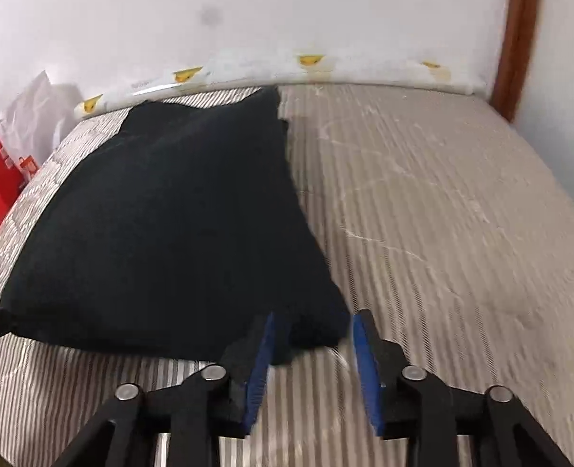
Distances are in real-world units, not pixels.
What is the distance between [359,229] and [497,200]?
18.0 cm

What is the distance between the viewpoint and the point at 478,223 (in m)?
0.265

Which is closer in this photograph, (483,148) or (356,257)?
(356,257)

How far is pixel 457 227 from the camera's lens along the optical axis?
0.266 m

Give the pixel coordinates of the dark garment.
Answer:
(175, 223)

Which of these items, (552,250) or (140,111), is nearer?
(552,250)

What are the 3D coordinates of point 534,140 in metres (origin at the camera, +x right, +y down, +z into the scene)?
(0.548, -0.217, 0.461)

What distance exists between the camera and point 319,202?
0.311 metres

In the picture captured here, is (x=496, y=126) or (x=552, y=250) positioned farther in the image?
(x=496, y=126)

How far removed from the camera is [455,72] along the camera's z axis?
1.644ft

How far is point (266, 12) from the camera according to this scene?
0.450 m

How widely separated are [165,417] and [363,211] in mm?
272

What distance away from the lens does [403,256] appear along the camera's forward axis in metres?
0.255

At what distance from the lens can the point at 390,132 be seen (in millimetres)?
392

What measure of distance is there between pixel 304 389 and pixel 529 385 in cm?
18.1

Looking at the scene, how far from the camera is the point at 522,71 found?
43.4 cm

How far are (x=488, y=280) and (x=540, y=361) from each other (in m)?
0.092

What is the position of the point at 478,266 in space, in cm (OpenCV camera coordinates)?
(17.8, 3.0, 23.2)
